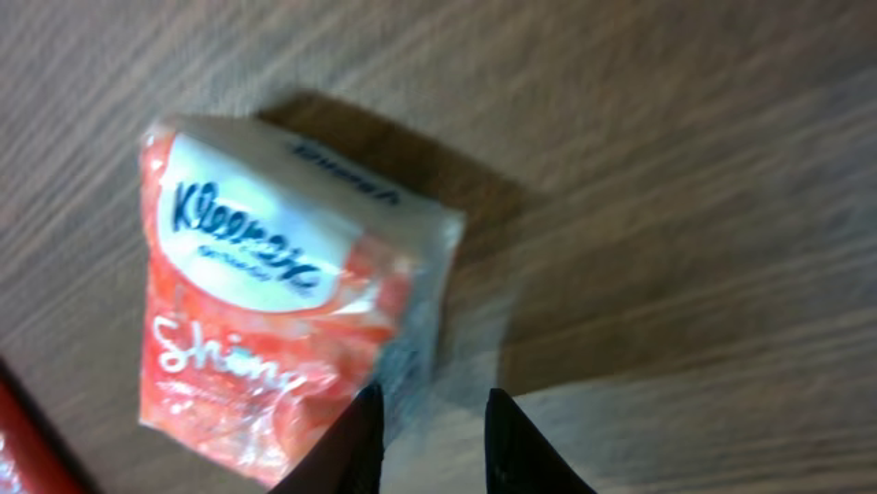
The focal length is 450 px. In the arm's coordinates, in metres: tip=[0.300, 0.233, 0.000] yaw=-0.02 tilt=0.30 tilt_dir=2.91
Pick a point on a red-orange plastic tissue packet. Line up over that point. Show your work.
Red-orange plastic tissue packet: at (303, 251)
Spot straight below the gripper: (447, 378)
Gap right in the picture: about -0.021 m
Gap up in the picture: about 0.038 m
Picture right, in the arm's axes = (cos(yaw), sin(yaw)) = (cos(-0.02), sin(-0.02)) = (1.000, -0.020)
Picture up, in the arm's axes = (-sin(yaw), cos(yaw)) = (0.020, 1.000)
Move = gap right * picture right + gap up * picture up = -0.021 * (1.000, -0.020) + 0.038 * (0.020, 1.000) = (-0.020, 0.038) m
Target = tip + move = (0.300, 0.233) + (-0.020, 0.038) = (0.280, 0.271) m
Length of the move = sqrt((-0.020)^2 + 0.038^2) = 0.043 m
Lined up already (within 0.02 m)? 0.043 >= 0.02, so no
